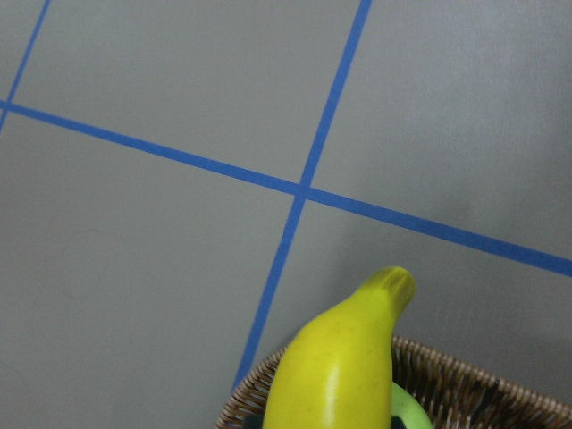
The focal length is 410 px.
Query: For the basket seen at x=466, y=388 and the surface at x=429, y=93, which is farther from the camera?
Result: the surface at x=429, y=93
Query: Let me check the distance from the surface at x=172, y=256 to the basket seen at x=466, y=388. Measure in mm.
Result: approximately 252 millimeters
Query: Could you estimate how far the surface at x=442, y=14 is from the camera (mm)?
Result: approximately 315 millimeters
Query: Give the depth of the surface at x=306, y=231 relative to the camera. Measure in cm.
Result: approximately 32.7 centimeters
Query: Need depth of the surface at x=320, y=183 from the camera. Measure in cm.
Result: approximately 32.9 centimeters
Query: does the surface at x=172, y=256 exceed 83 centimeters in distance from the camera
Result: no
